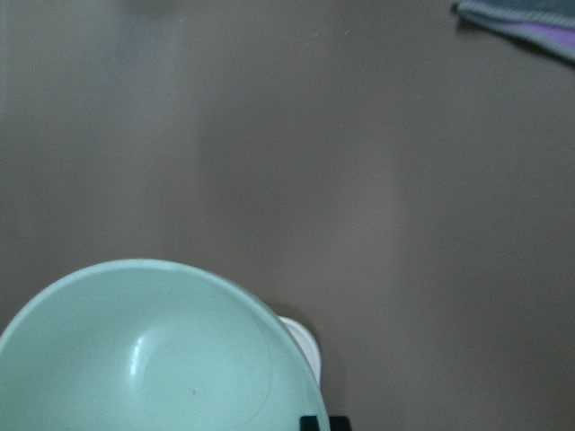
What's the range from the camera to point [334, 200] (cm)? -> 33.4 cm
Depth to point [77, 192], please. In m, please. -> 0.479 m
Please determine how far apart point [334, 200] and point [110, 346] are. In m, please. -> 0.199 m
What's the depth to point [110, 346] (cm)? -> 19.3 cm
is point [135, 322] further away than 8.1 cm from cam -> Yes
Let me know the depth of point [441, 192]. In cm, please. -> 29.7 cm
